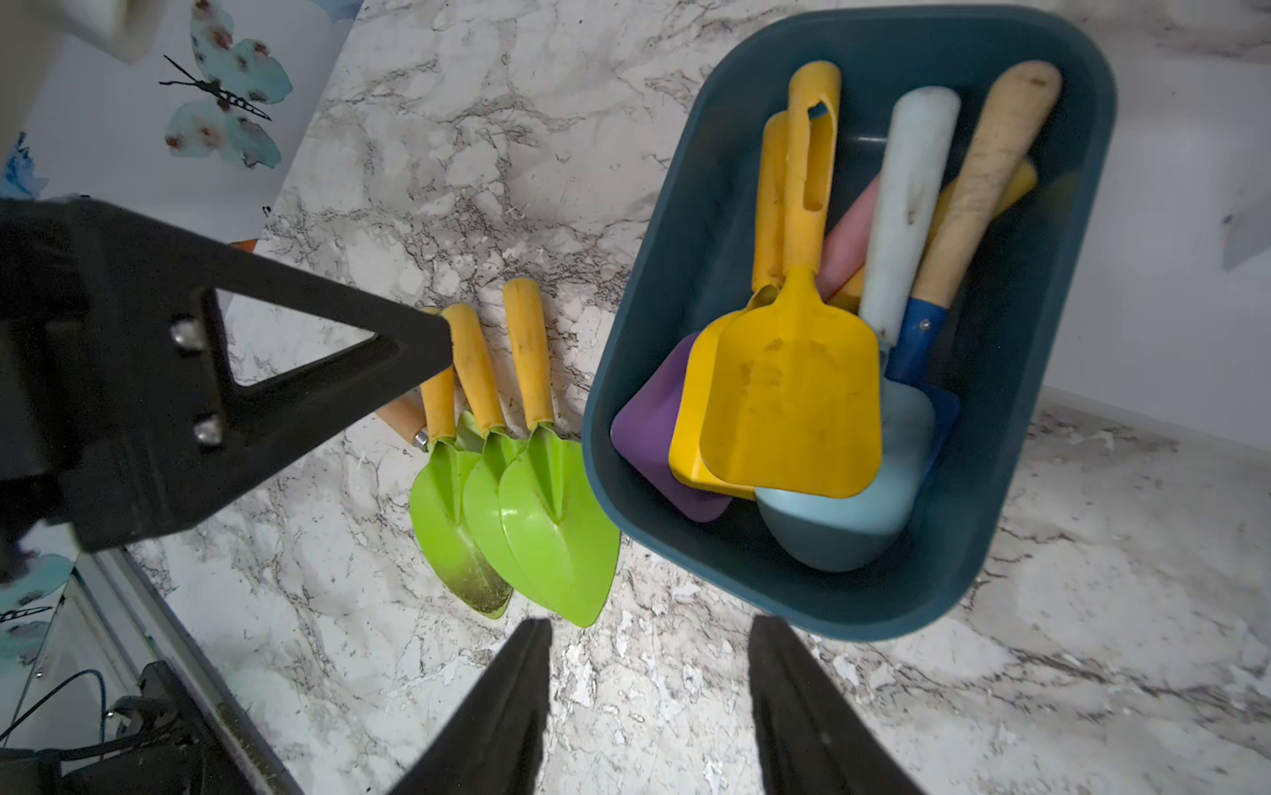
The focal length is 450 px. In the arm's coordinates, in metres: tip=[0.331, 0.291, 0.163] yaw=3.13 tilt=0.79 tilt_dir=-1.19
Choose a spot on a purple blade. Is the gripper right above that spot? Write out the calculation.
Purple blade: pixel (642, 428)
Where the gripper would land: (720, 590)
Offset right in the image ≈ -0.043 m
Offset up in the image ≈ 0.067 m
Image right, in the arm's axes = (cos(yaw), sin(yaw)) = (cos(3.13), sin(3.13)) = (-1.000, 0.012)
Image up, in the arm's axes = (-sin(yaw), cos(yaw)) = (-0.012, -1.000)
Move = offset right × image right + offset up × image up = -0.043 × (-1.000, 0.012) + 0.067 × (-0.012, -1.000) = (0.042, -0.068) m
Goal = tip + move = (0.331, 0.291) + (0.042, -0.068) = (0.373, 0.223) m
Length of the move = √(0.042² + (-0.068)²) = 0.080 m
Lined up (within 0.02 m)? 0.080 ≥ 0.02, so no
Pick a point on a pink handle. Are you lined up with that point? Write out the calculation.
Pink handle: pixel (845, 246)
Where the gripper would land: (720, 590)
Offset right in the image ≈ 0.060 m
Offset up in the image ≈ 0.145 m
Image right, in the arm's axes = (cos(yaw), sin(yaw)) = (cos(3.13), sin(3.13)) = (-1.000, 0.012)
Image up, in the arm's axes = (-sin(yaw), cos(yaw)) = (-0.012, -1.000)
Move = offset right × image right + offset up × image up = 0.060 × (-1.000, 0.012) + 0.145 × (-0.012, -1.000) = (-0.062, -0.144) m
Goal = tip + move = (0.331, 0.291) + (-0.062, -0.144) = (0.269, 0.147) m
Length of the move = √((-0.062)² + (-0.144)²) = 0.157 m
Lined up (within 0.02 m)? 0.157 ≥ 0.02, so no
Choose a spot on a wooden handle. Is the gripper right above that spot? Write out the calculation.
Wooden handle: pixel (1026, 89)
Where the gripper would land: (720, 590)
Offset right in the image ≈ 0.125 m
Offset up in the image ≈ 0.173 m
Image right, in the arm's axes = (cos(yaw), sin(yaw)) = (cos(3.13), sin(3.13)) = (-1.000, 0.012)
Image up, in the arm's axes = (-sin(yaw), cos(yaw)) = (-0.012, -1.000)
Move = offset right × image right + offset up × image up = 0.125 × (-1.000, 0.012) + 0.173 × (-0.012, -1.000) = (-0.127, -0.171) m
Goal = tip + move = (0.331, 0.291) + (-0.127, -0.171) = (0.204, 0.120) m
Length of the move = √((-0.127)² + (-0.171)²) = 0.213 m
Lined up (within 0.02 m)? 0.213 ≥ 0.02, so no
